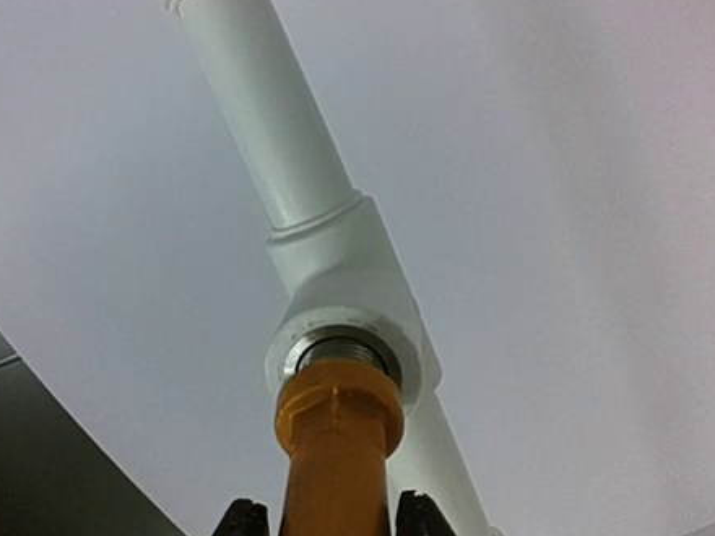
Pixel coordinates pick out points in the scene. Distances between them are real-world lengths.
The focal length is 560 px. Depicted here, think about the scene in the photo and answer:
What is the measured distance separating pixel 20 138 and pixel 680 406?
764 millimetres

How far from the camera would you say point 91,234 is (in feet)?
1.67

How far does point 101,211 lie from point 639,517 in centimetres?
79.8

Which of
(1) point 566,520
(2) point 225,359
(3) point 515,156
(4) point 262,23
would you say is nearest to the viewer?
(4) point 262,23

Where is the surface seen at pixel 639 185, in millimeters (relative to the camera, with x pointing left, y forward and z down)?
(-245, 440, -68)

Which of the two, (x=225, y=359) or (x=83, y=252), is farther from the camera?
(x=225, y=359)

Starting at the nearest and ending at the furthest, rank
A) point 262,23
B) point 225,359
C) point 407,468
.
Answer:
point 262,23, point 407,468, point 225,359

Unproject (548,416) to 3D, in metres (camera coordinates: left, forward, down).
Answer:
(-0.213, 0.588, 0.166)

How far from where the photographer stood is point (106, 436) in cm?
67.6

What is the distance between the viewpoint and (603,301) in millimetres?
504

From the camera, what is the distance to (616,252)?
47.5 cm

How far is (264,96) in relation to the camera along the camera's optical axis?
0.14 m

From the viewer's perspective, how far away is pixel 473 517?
0.19m

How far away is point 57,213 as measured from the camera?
0.50 m

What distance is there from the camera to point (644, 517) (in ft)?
2.26

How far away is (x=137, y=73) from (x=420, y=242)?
28.3 centimetres

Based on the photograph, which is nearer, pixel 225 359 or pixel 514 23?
pixel 514 23

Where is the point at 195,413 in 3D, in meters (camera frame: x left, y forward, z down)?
(0.189, 0.629, 0.173)

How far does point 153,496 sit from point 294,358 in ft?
2.47

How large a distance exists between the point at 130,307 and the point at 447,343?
1.074ft

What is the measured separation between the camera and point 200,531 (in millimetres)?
778

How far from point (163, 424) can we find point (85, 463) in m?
0.23

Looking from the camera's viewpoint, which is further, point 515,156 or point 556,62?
point 515,156
